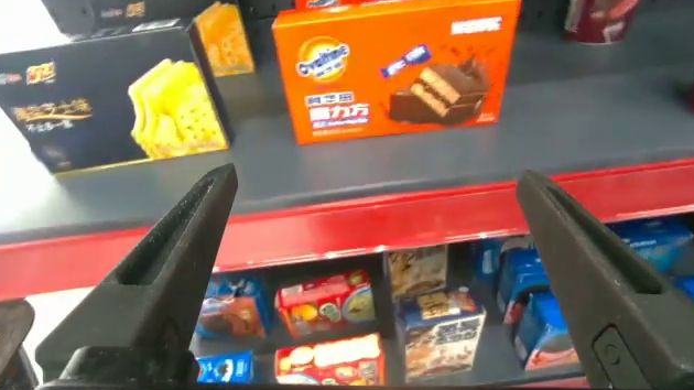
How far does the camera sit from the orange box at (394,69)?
265 millimeters
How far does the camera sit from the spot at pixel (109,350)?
62 millimeters
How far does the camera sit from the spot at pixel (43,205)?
265 millimeters
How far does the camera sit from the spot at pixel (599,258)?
85 millimeters
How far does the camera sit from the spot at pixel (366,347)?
482 millimeters
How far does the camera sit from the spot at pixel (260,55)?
461 millimeters
